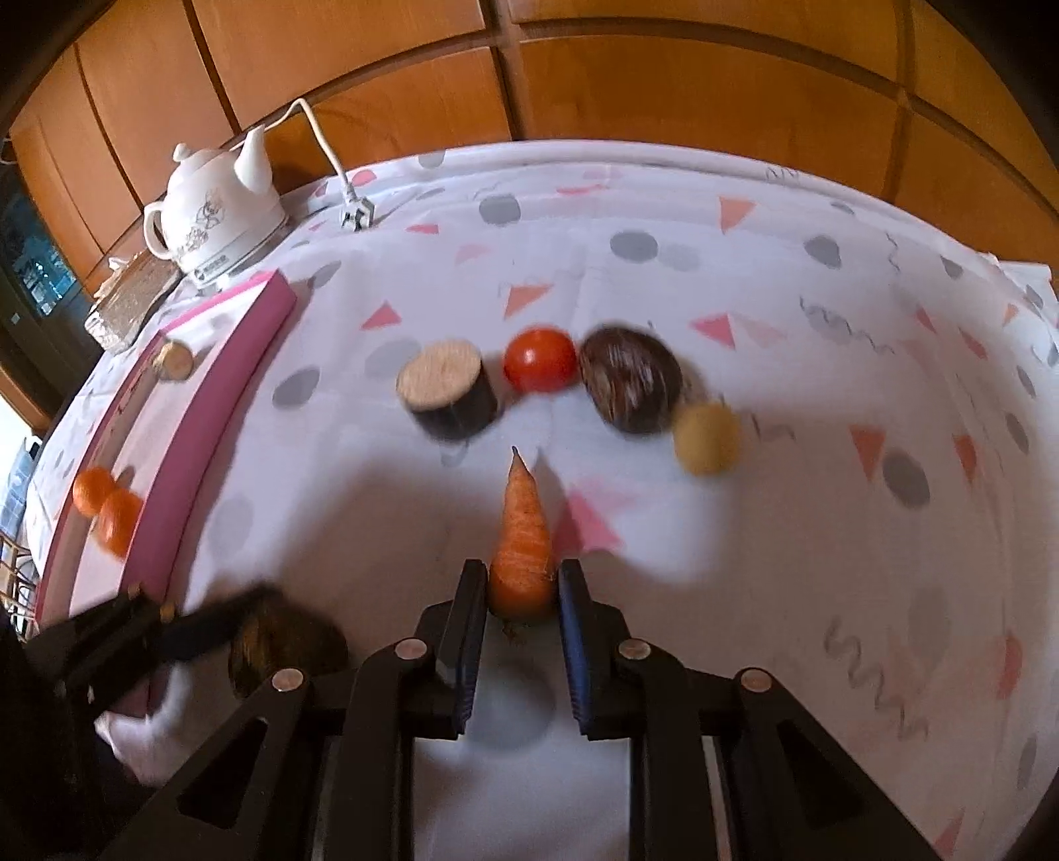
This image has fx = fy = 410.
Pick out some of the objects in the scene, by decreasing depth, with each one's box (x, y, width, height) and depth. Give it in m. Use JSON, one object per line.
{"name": "white power plug", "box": [232, 98, 143, 133], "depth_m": 0.299}
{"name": "red tomato", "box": [503, 327, 74, 66], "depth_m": 0.155}
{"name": "eggplant piece", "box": [396, 340, 102, 102], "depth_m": 0.145}
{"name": "yellow round potato", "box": [672, 402, 69, 74], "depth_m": 0.128}

